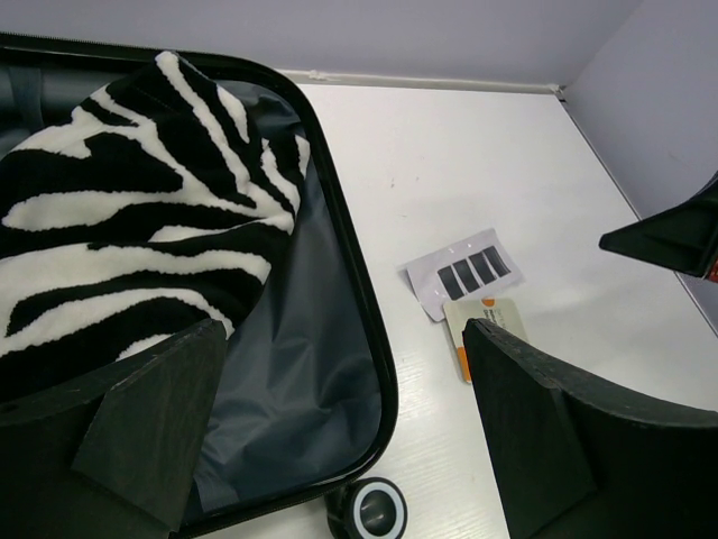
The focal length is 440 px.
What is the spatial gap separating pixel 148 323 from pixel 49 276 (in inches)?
3.09

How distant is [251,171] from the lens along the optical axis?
1.309ft

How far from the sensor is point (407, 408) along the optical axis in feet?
1.473

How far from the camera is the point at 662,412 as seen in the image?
67 millimetres

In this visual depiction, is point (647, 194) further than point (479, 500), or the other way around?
point (647, 194)

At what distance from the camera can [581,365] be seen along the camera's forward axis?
55.3 cm

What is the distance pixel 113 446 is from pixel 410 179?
0.565 m

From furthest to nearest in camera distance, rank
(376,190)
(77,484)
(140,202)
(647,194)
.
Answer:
(647,194)
(376,190)
(140,202)
(77,484)

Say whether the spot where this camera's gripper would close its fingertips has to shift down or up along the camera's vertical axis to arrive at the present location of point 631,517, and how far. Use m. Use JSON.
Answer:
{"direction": "down", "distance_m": 0.020}

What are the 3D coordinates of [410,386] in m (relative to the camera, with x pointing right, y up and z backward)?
(0.050, -0.116, -0.462)

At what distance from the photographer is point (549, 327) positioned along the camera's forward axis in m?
0.563

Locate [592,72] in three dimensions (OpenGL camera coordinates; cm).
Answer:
(45.0, 39.7, -84.7)

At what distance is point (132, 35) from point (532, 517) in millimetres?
637

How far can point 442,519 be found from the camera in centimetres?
40.8

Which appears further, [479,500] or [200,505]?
[479,500]

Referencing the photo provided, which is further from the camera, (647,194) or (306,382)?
(647,194)

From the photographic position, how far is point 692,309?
2.227ft

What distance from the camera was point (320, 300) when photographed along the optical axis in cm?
40.9

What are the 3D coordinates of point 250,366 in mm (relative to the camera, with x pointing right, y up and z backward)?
(-102, -83, -401)

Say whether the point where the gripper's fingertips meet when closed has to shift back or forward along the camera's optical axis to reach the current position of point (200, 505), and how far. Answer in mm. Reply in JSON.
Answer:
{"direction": "forward", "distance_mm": 121}

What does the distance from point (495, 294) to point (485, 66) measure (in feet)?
1.485

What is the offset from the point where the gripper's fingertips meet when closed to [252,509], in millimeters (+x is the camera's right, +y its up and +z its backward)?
(-60, -124, -113)

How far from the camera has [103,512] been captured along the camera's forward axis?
80 millimetres

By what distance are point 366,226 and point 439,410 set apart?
0.761ft

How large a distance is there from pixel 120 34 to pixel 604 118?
82.3 centimetres

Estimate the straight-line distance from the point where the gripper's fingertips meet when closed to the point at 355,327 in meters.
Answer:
0.223

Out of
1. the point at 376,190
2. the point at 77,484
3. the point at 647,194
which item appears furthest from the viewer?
the point at 647,194
